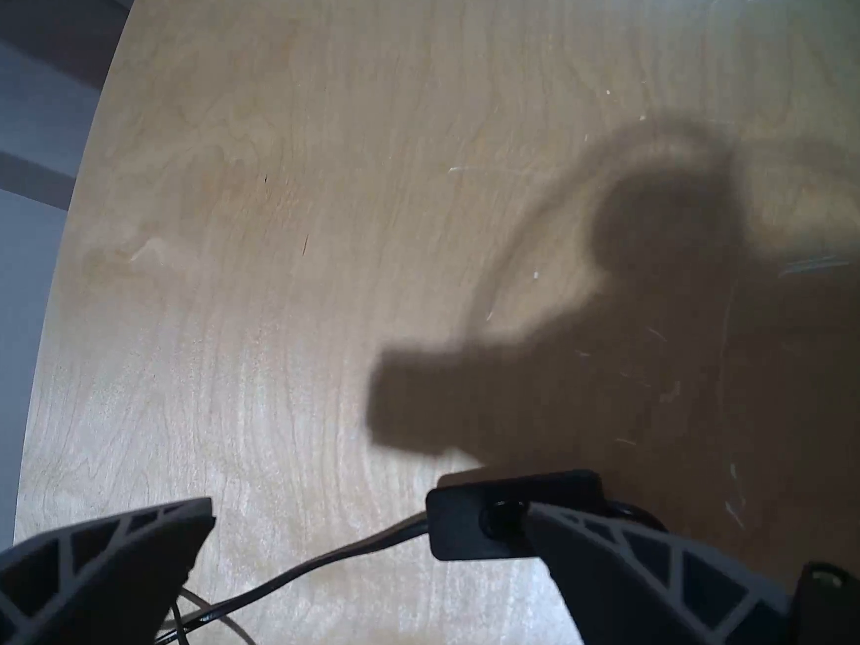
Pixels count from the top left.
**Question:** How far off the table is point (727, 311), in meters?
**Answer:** Its height is 0.000m.

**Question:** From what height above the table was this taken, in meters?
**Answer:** It's 0.174m up.

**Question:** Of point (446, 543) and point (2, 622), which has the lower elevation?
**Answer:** It's point (446, 543).

